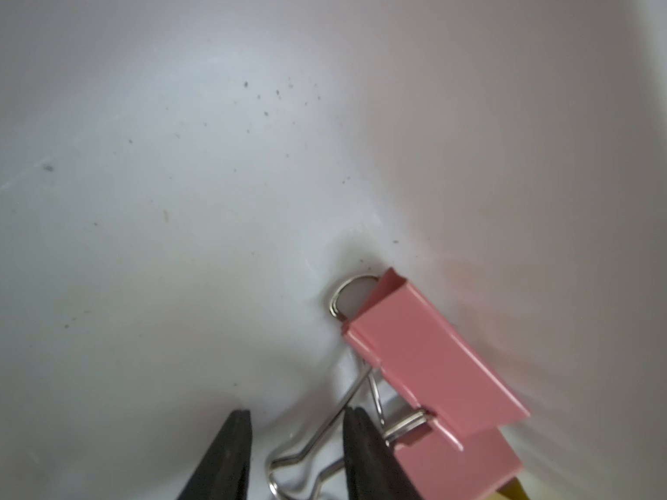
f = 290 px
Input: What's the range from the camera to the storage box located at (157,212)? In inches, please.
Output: 3
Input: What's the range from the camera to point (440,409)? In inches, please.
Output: 4
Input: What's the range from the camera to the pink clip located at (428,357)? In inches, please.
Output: 3
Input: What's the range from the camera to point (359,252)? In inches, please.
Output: 4
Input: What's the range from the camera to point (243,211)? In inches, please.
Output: 3
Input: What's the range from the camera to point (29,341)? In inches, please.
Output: 3
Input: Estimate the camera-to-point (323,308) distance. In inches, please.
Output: 4
